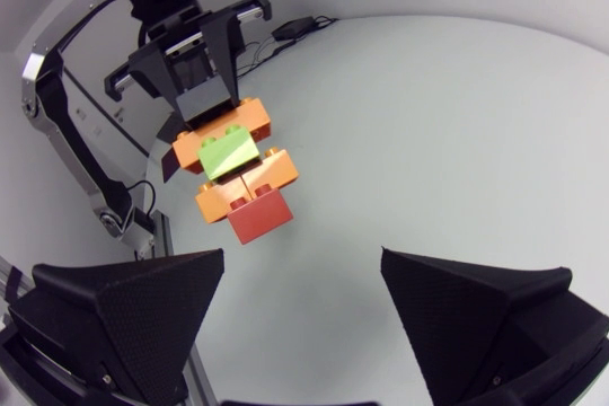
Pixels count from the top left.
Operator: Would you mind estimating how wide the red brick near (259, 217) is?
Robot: 1.9 cm
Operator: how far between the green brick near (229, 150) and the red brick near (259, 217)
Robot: 4.0 cm
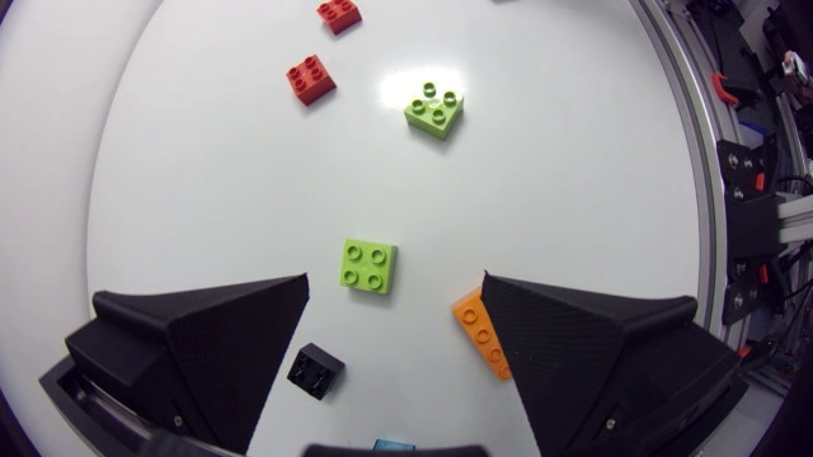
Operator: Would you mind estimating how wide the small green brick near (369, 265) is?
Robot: 3.4 cm
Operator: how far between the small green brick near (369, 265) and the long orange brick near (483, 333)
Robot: 8.4 cm
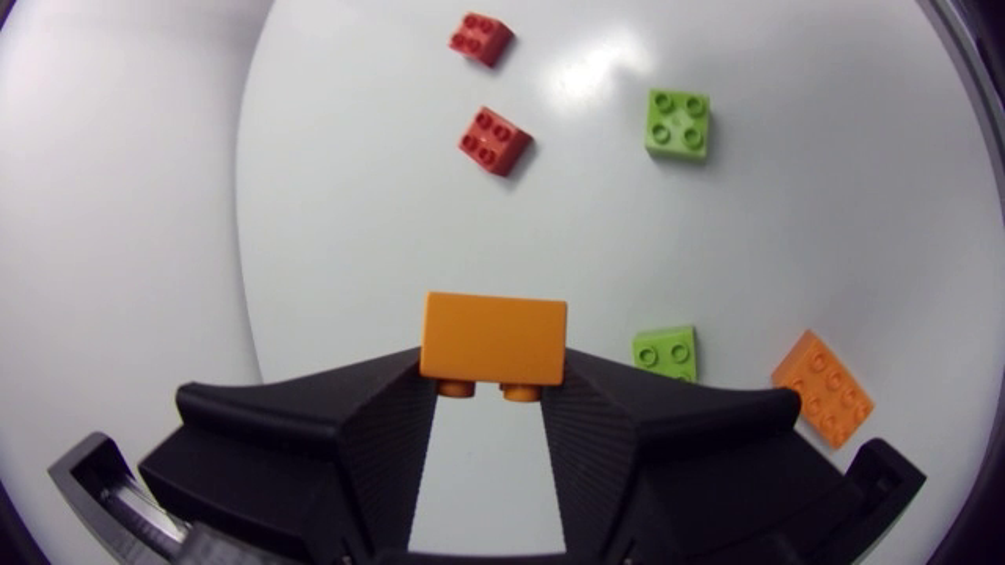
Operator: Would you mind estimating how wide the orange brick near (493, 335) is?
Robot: 1.9 cm
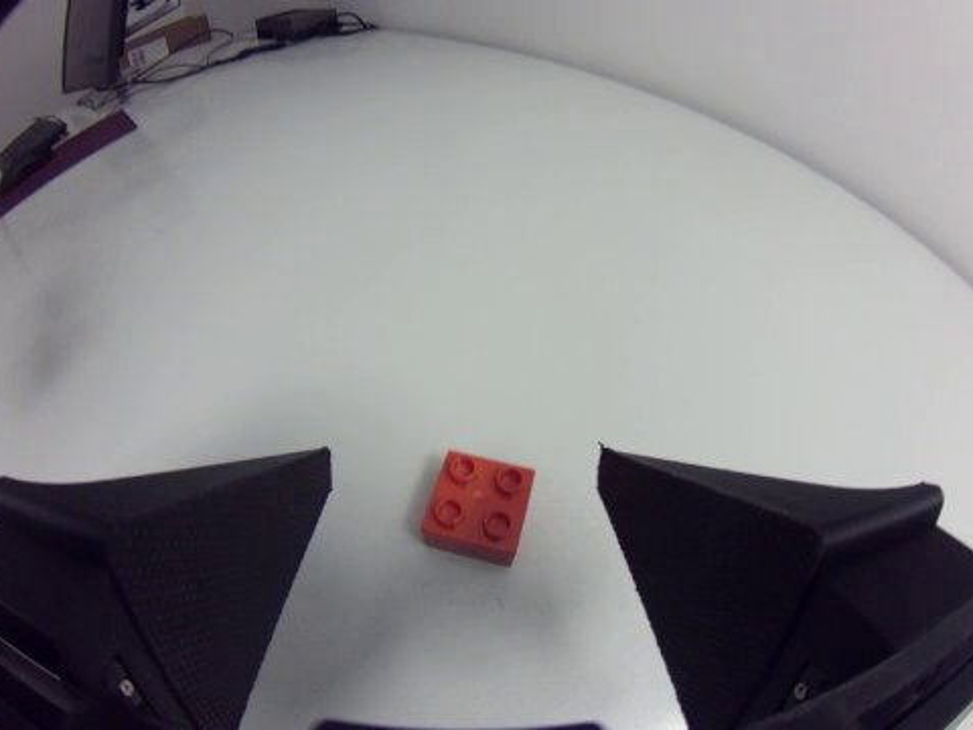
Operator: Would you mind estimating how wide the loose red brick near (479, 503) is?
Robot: 3.2 cm
